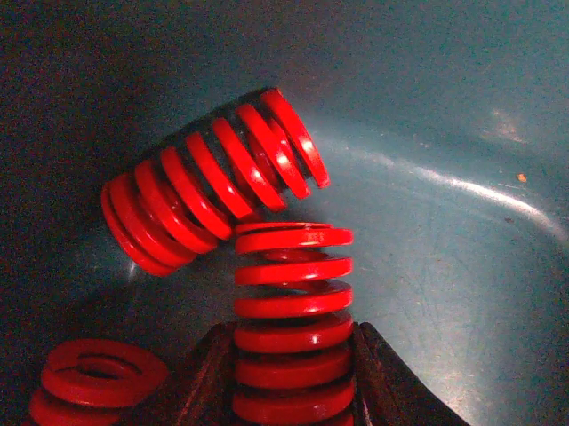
Looking at this photo, what's the depth of the spot at [508, 228]? Give it in cm. Digits only. Answer: 9.9
What's the camera's distance to the spot at [24, 392]? Give it in cm. Digits only. Answer: 8.5
Depth to the spot at [201, 141], please. Give it in cm. Digits only. Answer: 8.1
Is the spot at [276, 308] less than 3.1 cm away from where the picture was taken? Answer: no
How far back from the lens is the spot at [274, 111]? Give it in cm. Digits only. Answer: 8.2
